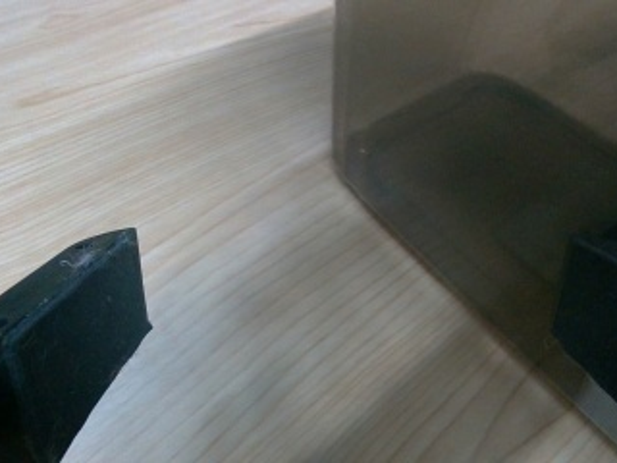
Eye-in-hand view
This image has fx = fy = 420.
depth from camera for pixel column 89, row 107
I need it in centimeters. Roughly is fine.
Looks like 19 centimeters.

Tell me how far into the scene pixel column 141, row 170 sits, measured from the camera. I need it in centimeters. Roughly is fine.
Somewhere near 17 centimeters.

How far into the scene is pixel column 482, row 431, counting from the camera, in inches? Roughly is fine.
Its depth is about 5 inches.

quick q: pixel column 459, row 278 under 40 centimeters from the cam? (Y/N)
Y

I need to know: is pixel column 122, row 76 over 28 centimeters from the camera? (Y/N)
N

